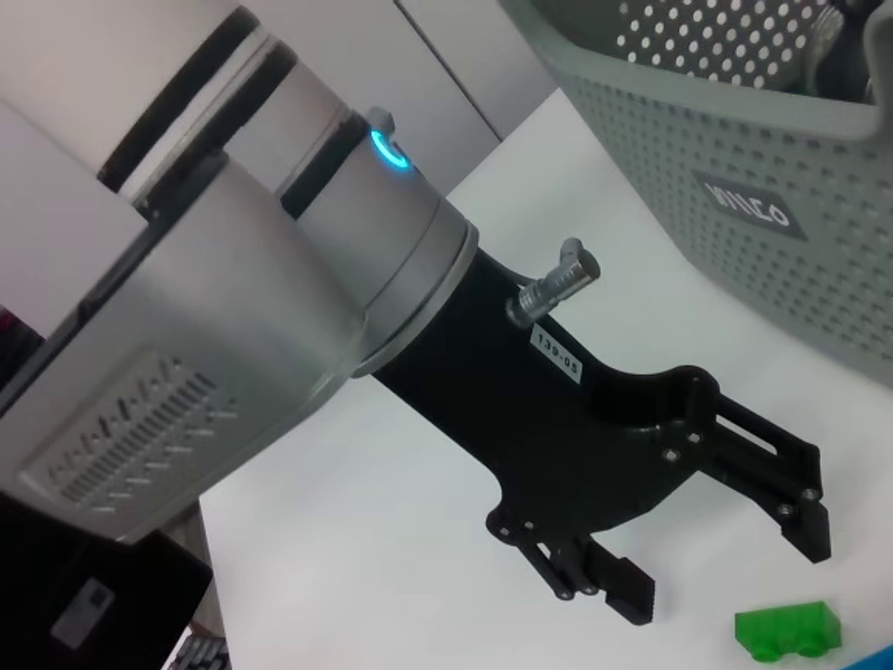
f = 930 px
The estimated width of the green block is 0.6 in.
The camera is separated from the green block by 12.2 in.
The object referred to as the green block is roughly 1.3 in long.
